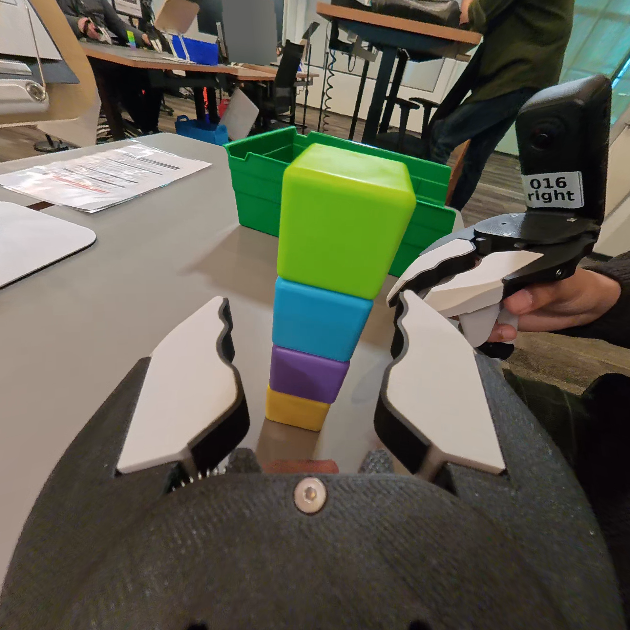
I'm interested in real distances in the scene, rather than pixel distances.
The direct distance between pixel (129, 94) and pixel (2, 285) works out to 286.0 centimeters.
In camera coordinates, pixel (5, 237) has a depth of 28.6 centimeters.
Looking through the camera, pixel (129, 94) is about 214.2 centimeters away.
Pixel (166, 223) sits 36.6 centimeters from the camera.
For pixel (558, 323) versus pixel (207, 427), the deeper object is pixel (558, 323).
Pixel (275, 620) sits 3.7 centimeters from the camera.
